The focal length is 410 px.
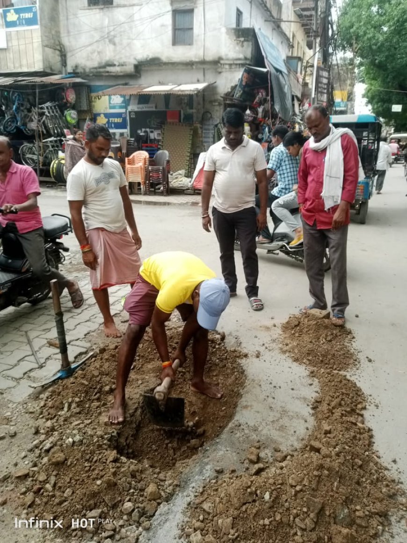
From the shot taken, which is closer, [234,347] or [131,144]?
[234,347]

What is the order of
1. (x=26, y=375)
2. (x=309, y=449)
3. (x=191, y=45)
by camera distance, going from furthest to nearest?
1. (x=191, y=45)
2. (x=26, y=375)
3. (x=309, y=449)

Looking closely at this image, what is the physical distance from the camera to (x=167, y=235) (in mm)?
7566

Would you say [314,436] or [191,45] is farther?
[191,45]

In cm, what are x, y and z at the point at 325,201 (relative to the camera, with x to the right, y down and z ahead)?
(107, -61, 360)

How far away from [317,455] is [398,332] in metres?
2.10

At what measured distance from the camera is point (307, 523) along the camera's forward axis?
1.87 meters

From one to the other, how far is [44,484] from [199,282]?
4.38ft

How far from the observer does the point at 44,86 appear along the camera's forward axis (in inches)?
572

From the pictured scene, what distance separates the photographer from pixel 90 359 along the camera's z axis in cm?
335

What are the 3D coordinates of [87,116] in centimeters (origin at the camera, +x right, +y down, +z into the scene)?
(-433, -578, 1545)

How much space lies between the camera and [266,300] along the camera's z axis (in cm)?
464

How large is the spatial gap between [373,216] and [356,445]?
27.4 feet

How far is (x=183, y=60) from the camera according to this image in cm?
1434

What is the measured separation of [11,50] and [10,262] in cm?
1492

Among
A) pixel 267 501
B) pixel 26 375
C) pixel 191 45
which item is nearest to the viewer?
pixel 267 501

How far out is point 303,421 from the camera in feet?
8.70

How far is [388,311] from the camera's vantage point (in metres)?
4.36

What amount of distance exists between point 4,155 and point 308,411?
10.5ft

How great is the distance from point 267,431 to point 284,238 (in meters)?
3.68

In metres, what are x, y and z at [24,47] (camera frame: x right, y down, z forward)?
(-6.53, -8.15, 15.07)

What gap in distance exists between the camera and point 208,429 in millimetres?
2654
